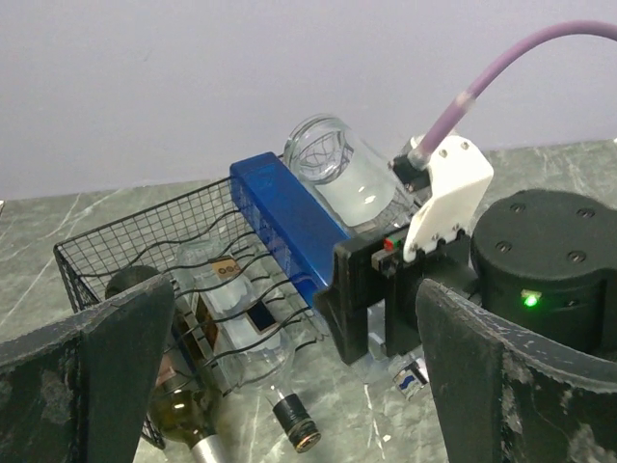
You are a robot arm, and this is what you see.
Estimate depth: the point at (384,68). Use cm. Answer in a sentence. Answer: I'd say 62.5 cm.
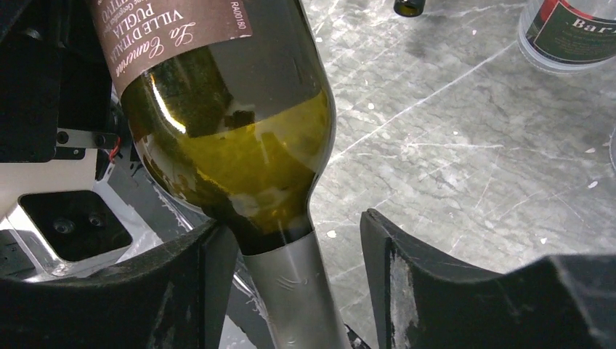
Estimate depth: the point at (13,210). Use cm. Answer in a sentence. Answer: I'd say 13.8 cm.
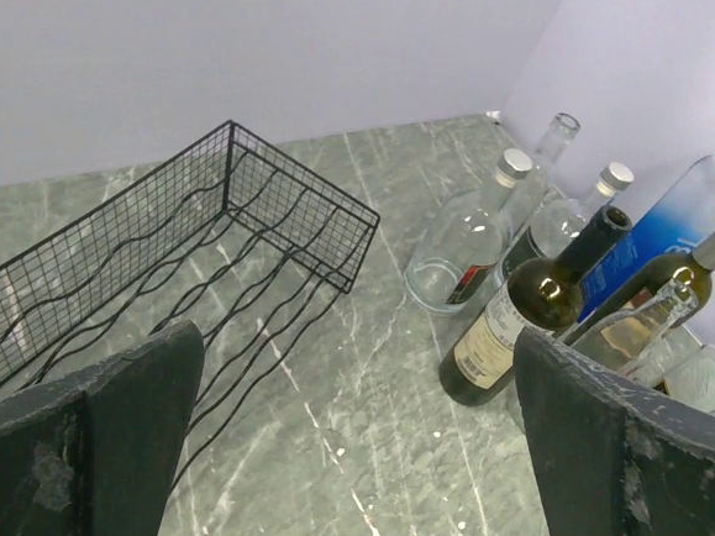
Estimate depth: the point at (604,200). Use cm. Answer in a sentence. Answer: I'd say 60.0 cm.
